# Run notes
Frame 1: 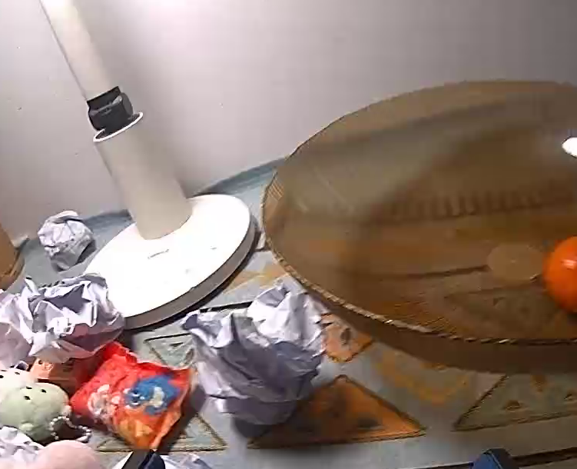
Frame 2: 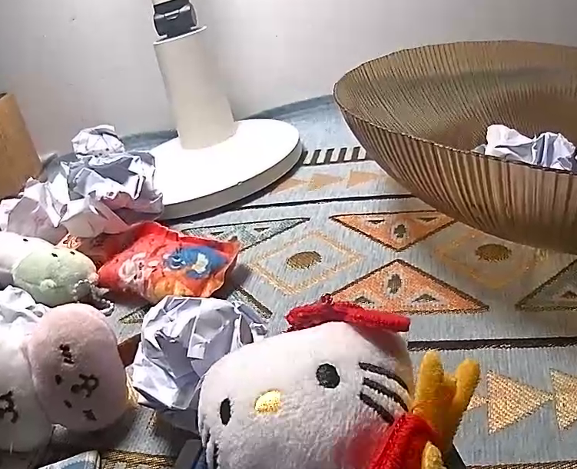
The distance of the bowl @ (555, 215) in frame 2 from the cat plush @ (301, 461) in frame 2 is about 5.3 inches.
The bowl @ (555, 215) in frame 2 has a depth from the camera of 6.3 inches.
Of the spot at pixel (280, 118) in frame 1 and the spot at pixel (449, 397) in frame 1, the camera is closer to the spot at pixel (449, 397) in frame 1.
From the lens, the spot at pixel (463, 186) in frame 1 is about 13.0 inches away.
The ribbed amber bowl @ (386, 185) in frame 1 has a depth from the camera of 13.1 inches.
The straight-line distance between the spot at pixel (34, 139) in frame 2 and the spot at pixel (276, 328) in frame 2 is 18.5 inches.
